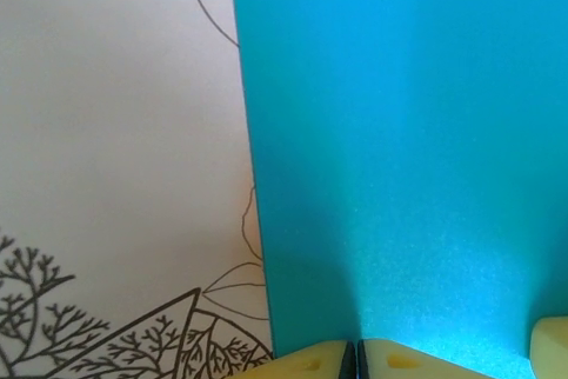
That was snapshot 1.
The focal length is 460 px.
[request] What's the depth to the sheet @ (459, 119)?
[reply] about 80 millimeters
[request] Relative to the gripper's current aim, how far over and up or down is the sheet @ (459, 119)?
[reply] right by 18 millimeters and up by 48 millimeters
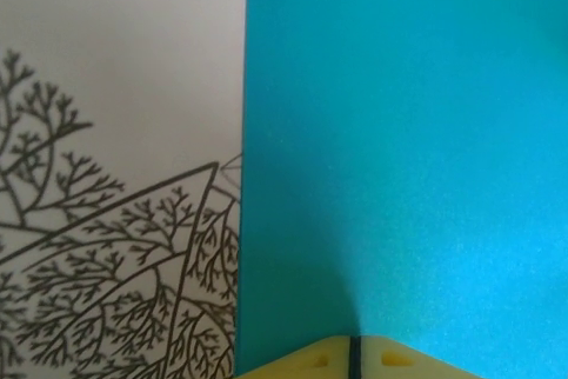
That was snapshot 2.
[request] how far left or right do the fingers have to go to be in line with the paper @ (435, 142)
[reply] right by 16 millimeters
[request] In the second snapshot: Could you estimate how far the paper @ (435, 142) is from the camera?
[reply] about 89 millimeters
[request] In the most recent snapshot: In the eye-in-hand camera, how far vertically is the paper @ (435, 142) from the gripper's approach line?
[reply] up by 41 millimeters
